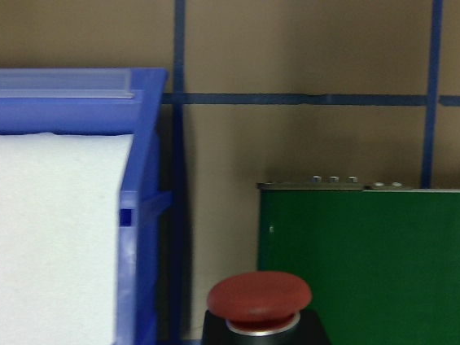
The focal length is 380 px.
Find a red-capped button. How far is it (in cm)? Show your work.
Pixel: (256, 300)
Edges: (207, 302), (311, 297)
Size in the image = sqrt((311 - 207)^2 + (302 - 297)^2) = 104 px
Physical size: about 4.0 cm
Distance from the camera = focal length * physical size / size in the image = 380 * 4.0 / 104 = 14.6 cm
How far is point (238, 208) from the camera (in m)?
0.380
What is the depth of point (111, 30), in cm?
36.1
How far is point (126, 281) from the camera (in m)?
0.245
